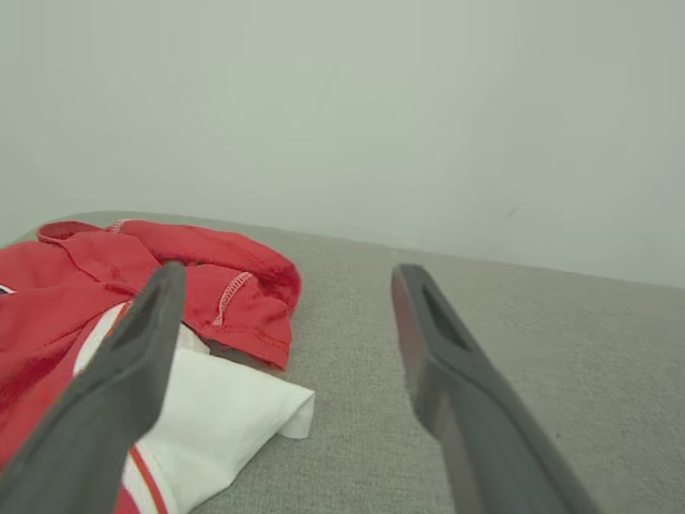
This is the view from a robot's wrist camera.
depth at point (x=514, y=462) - 6.8 cm
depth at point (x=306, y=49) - 59.7 cm
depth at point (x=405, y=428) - 28.8 cm
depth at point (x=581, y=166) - 65.7 cm
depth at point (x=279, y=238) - 50.1 cm
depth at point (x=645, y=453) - 30.1 cm
